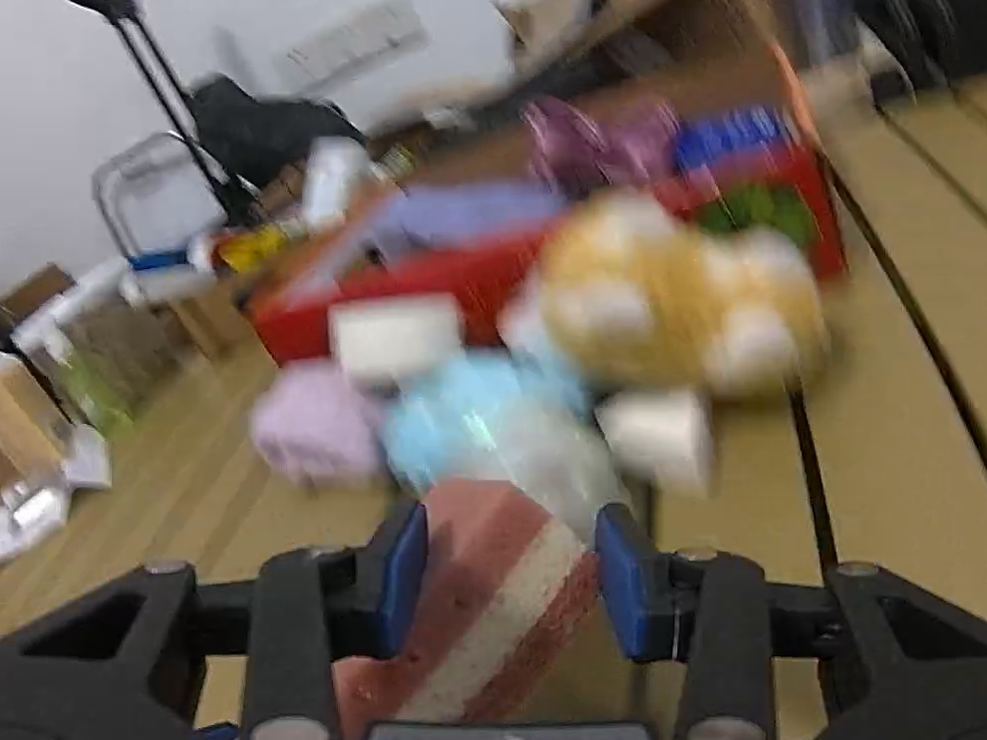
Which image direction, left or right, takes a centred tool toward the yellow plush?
Right.

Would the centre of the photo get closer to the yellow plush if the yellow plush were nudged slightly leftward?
Yes.

